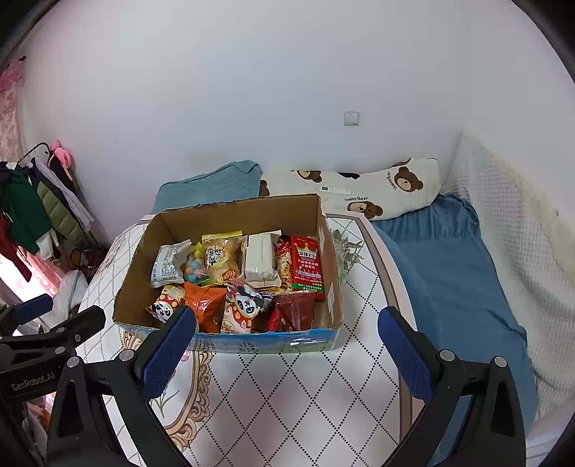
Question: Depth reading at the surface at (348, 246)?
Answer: 43.5 centimetres.

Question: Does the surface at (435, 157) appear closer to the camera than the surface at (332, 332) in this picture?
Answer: Nope.

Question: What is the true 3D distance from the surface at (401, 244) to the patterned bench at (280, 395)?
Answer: 78.8 centimetres.

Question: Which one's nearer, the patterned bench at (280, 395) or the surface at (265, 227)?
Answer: The patterned bench at (280, 395).

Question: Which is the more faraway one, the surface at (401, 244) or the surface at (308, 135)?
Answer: The surface at (308, 135).

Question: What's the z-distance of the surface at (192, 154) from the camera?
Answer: 103.4 centimetres.

